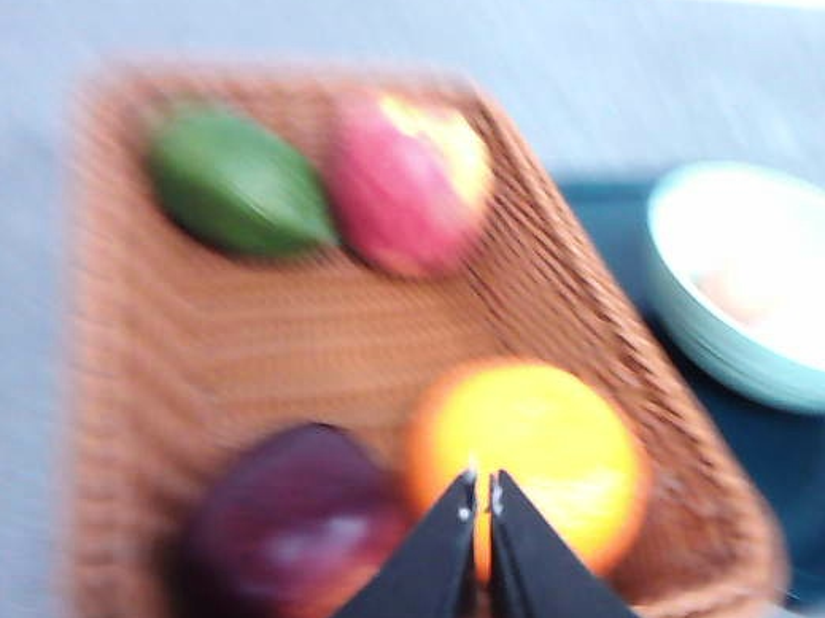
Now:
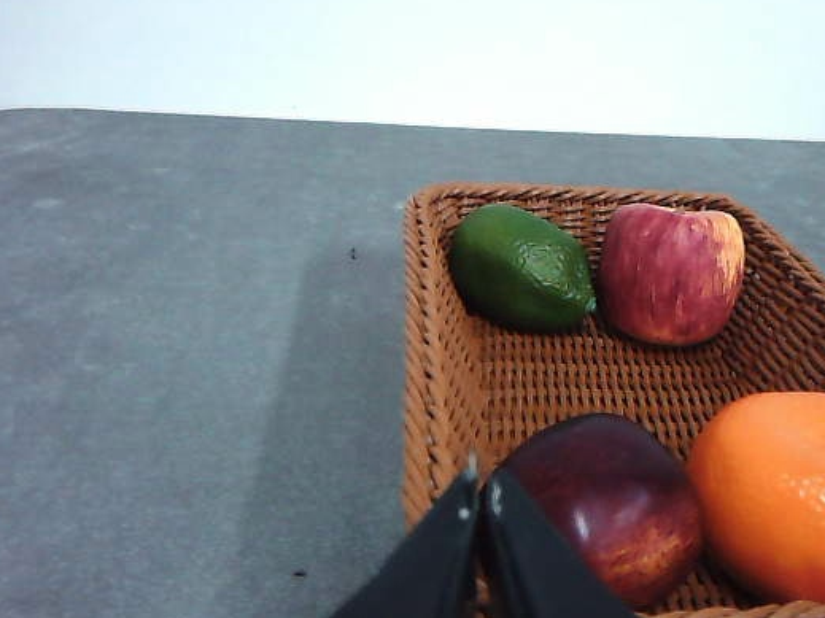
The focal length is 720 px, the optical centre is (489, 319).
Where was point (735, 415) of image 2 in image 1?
[454, 402]
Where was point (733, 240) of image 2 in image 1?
[475, 168]
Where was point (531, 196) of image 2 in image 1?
[255, 96]
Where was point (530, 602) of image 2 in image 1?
on the gripper
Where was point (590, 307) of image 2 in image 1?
[326, 242]
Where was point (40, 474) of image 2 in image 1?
out of view
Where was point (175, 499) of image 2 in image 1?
out of view
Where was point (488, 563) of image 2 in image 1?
on the gripper
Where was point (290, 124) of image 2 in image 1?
out of view
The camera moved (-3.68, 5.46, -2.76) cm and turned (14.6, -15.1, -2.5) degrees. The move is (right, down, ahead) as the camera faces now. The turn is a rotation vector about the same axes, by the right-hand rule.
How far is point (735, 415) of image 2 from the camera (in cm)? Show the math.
Match in image 1: (454, 402)
Lens distortion: small
Without the rotation = (454, 402) rotated by (-14.6, 15.1, 2.5) degrees = (643, 606)
Disparity in y = 606 - 415 = 191 px
Pixels from centre = 606 - 319 = 287 px
Depth = (focal length * move down - pixels from centre * move ahead) / disparity = (720 * 5.46 - 287 * (-2.76)) / 191 = (3931.2 - (-792.12)) / 191 = 4723.32 / 191 = 24.7 cm
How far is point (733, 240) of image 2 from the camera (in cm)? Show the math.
Match in image 1: (475, 168)
Lens distortion: small
Without the rotation = (475, 168) rotated by (-14.6, 15.1, 2.5) degrees = (670, 357)
Disparity in y = 357 - 240 = 117 px
Pixels from centre = 357 - 319 = 38 px
Depth = (focal length * move down - pixels from centre * move ahead) / disparity = (720 * 5.46 - 38 * (-2.76)) / 117 = (3931.2 - (-104.88)) / 117 = 4036.08 / 117 = 34.5 cm
